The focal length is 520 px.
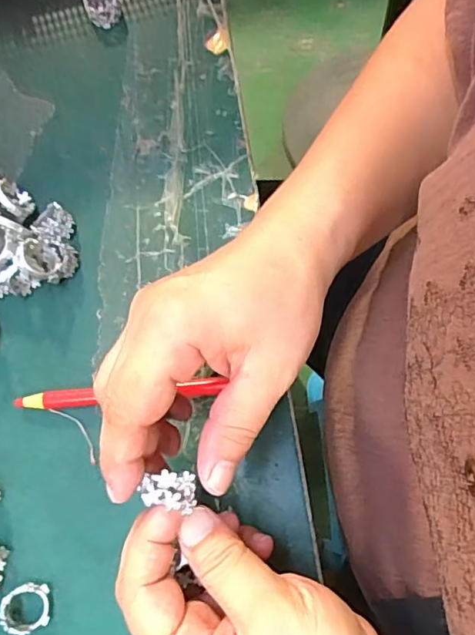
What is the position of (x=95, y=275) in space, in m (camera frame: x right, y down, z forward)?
(-0.080, -0.023, 0.306)

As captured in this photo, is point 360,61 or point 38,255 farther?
point 360,61

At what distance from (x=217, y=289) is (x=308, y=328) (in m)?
0.040

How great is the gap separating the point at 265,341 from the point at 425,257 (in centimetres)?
7.1

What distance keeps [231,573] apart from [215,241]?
17.9 centimetres

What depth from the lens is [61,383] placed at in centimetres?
29.1

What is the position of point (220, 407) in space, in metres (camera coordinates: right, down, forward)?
(-0.006, 0.036, 0.204)

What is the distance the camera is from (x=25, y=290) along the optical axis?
1.001 feet

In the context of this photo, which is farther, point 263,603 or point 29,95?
point 29,95

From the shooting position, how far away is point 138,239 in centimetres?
30.8

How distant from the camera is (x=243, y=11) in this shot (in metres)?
1.215

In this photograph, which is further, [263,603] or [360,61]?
[360,61]

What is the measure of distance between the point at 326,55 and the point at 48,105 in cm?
100.2

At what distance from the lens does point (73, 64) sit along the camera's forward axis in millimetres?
345

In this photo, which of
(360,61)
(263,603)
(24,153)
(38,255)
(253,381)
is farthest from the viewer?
(360,61)

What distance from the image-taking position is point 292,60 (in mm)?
1194

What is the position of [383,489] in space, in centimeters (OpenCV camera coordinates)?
(8.2, 9.6, 27.8)

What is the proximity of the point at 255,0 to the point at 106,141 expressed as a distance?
42.47 inches

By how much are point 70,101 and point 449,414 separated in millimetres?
292

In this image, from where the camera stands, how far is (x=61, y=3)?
35.4 centimetres

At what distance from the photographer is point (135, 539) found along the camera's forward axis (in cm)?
19.6

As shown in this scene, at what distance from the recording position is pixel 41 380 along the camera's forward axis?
293 mm

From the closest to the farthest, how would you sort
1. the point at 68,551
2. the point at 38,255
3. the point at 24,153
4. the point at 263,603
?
the point at 263,603 < the point at 68,551 < the point at 38,255 < the point at 24,153
